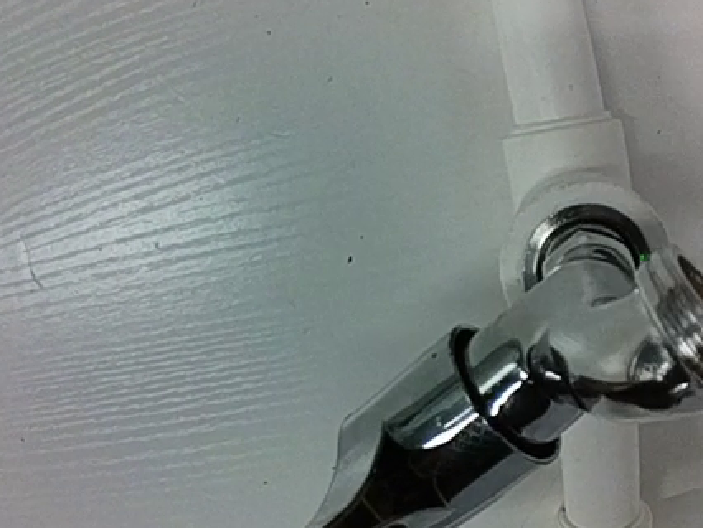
[request] So how far away from us is pixel [339, 342] in this picture? I need it in cm. Format: JSON
[reply] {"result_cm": 17}
[request] Find the depth of pixel [306, 241]. I need it in cm. Format: JSON
[reply] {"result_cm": 17}
[request] Checking: how far is pixel [626, 75] from my camera right now? I need it in cm. Format: JSON
[reply] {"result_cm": 16}
[request] Report the depth value at pixel [316, 421]. I need it in cm. Format: JSON
[reply] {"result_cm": 18}
[request] Camera-to-pixel [698, 180] range? I need it in cm. Format: JSON
[reply] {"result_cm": 16}
[request] I'd like the distance from the camera to pixel [423, 32]. I need it in cm. Format: JSON
[reply] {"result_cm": 16}
[request] What's the depth of pixel [202, 274] in this frame? I need it in cm. Format: JSON
[reply] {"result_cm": 17}
[request] Any idea how far pixel [698, 180] is from pixel [202, 274]? I need it in cm. Format: JSON
[reply] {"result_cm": 16}
